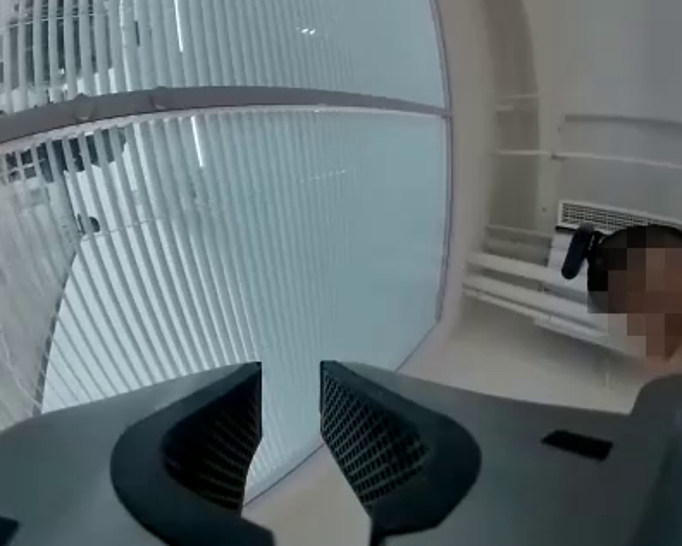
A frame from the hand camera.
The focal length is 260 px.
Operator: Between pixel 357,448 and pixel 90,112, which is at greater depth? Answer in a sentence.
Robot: Of pixel 357,448 and pixel 90,112, the more remote from the camera is pixel 90,112.
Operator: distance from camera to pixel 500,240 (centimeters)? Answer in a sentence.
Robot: The estimated depth of pixel 500,240 from the camera is 168.2 centimeters.
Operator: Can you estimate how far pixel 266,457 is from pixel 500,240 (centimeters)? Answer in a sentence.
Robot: Between pixel 500,240 and pixel 266,457, the distance is 179.7 centimeters.
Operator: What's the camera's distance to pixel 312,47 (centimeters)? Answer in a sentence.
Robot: From the lens, pixel 312,47 is about 38.2 centimeters away.
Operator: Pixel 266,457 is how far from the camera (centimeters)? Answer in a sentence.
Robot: The range from the camera to pixel 266,457 is 60.9 centimeters.
